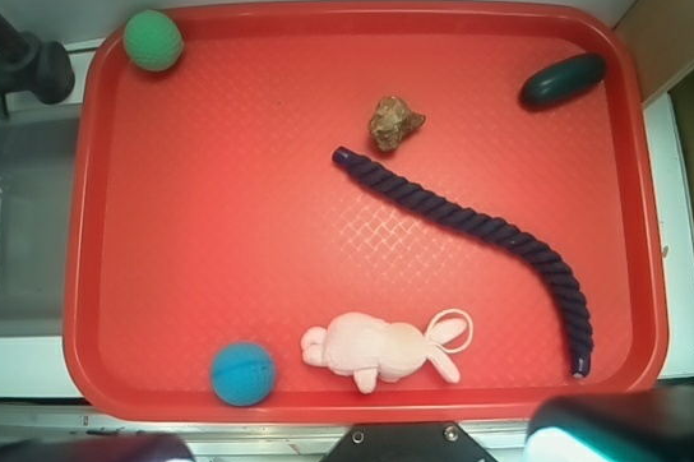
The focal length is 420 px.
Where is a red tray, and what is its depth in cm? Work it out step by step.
Position in the image: (212, 206)
Opposite edges: (72, 212), (655, 212)
Apparent size = 655 - 72 = 583 px
Real size ≈ 39.9 cm
Distance = focal length × real size / apparent size = 420 × 39.9 / 583 = 28.7 cm
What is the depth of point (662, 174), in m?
0.30
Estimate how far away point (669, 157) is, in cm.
29.6
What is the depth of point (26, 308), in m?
0.29
